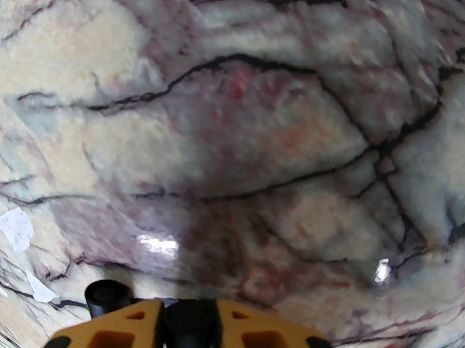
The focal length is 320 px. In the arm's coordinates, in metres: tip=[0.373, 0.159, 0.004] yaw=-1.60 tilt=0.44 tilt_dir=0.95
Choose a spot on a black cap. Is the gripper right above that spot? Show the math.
Black cap: pixel (188, 330)
Going straight down, the gripper lands at: (198, 289)
Offset right in the picture ≈ 0.003 m
Offset up in the picture ≈ -0.002 m
Picture right, in the arm's axes = (cos(yaw), sin(yaw)) = (cos(-1.60), sin(-1.60)) = (-0.029, -1.000)
Picture up, in the arm's axes = (-sin(yaw), cos(yaw)) = (1.000, -0.029)
Move = offset right · picture right + offset up · picture up = 0.003 · (-0.029, -1.000) + (-0.002) · (1.000, -0.029) = (-0.002, -0.003) m
New position = tip + move = (0.373, 0.159) + (-0.002, -0.003) = (0.371, 0.156) m
Distance to move = √((-0.002)² + (-0.003)²) = 0.004 m
Lined up (within 0.02 m)? 0.004 < 0.02, so yes
